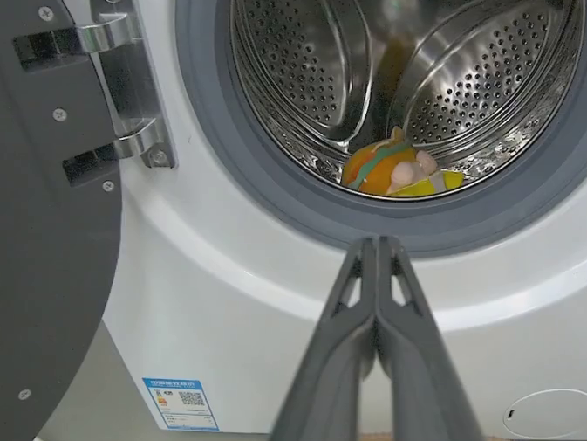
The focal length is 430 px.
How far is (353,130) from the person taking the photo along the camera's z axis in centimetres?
72.1

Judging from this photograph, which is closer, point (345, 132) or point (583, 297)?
point (583, 297)

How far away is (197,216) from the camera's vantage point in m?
0.412

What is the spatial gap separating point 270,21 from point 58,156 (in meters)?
0.473

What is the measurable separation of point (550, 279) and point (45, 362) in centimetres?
41.8

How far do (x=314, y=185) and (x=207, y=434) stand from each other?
39.0 centimetres

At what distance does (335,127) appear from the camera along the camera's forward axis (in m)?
0.719

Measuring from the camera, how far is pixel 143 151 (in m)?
0.355

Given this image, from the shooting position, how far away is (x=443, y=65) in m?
0.646

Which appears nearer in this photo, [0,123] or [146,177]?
[0,123]

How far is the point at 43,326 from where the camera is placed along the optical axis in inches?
12.79

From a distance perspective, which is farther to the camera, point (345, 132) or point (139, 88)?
point (345, 132)

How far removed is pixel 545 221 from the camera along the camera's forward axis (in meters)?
0.343

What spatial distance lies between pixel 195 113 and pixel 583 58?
0.308m

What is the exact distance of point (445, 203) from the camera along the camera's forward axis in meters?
0.424

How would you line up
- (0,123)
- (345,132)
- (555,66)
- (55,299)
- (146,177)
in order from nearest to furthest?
(0,123), (55,299), (146,177), (555,66), (345,132)

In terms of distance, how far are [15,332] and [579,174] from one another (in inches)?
16.66

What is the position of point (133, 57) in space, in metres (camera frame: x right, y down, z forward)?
(-0.113, -0.118, 0.336)

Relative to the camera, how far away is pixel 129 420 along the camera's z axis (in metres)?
0.652

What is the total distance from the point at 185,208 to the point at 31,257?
0.423 ft

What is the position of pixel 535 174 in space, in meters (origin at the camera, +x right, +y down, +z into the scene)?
(0.209, -0.041, 0.342)

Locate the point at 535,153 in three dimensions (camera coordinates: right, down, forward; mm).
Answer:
(219, -62, 357)

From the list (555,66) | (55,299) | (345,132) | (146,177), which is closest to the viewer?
(55,299)
